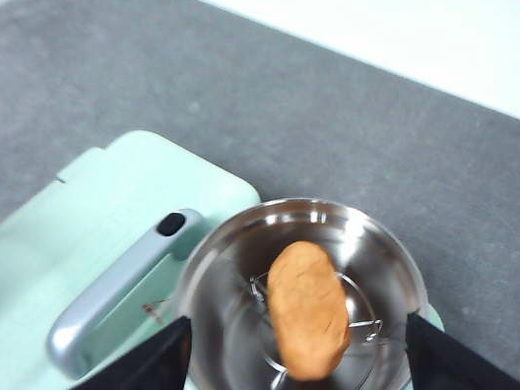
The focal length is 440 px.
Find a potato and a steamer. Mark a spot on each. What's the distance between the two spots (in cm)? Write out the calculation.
Potato: at (308, 308), depth: about 27.1 cm
Steamer: at (368, 254), depth: about 29.6 cm
Offset across the image: about 5.2 cm
Depth offset = 29.6 - 27.1 = 2.5 cm
Straight-line distance = sqrt(offset across the image^2 + depth offset^2) = sqrt(5.2^2 + 2.5^2) = 5.8 cm
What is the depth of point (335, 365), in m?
0.270
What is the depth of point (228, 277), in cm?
31.7
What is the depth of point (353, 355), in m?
0.303
